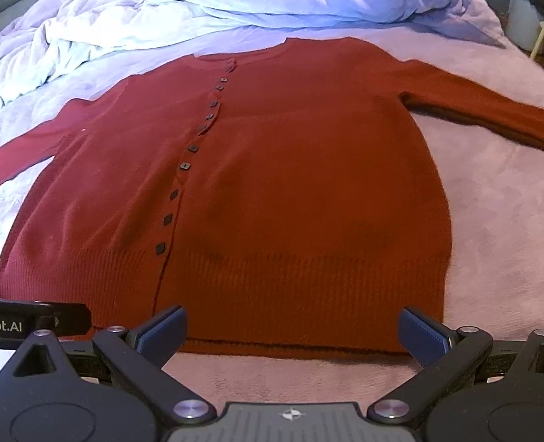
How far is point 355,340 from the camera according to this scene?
19.9cm

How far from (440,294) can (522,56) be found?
58.6cm

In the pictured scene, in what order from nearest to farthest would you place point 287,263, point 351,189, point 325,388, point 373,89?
1. point 325,388
2. point 287,263
3. point 351,189
4. point 373,89

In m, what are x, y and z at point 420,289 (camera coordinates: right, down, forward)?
(0.096, 0.044, 0.203)

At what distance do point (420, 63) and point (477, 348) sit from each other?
46.3cm

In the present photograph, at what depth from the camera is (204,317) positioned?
0.231 meters

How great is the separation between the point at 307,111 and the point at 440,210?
193mm

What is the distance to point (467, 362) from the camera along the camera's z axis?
66 mm

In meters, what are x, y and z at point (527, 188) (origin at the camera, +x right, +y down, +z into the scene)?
(0.238, -0.032, 0.250)

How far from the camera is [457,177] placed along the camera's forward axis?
0.894ft

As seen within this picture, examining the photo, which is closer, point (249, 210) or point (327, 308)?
point (327, 308)

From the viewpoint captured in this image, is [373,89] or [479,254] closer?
[479,254]

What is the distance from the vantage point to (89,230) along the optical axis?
29.3 centimetres

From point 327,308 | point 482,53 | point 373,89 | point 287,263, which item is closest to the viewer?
point 327,308

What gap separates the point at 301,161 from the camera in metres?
0.308

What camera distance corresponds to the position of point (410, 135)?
0.299 meters

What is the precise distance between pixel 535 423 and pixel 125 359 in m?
0.089

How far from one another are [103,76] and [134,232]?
53.6cm

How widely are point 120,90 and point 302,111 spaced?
33.8cm

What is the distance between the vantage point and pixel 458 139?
0.308 metres

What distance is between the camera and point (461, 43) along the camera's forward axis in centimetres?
48.9

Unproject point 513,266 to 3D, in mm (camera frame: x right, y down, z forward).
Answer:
(180, 34, 206)
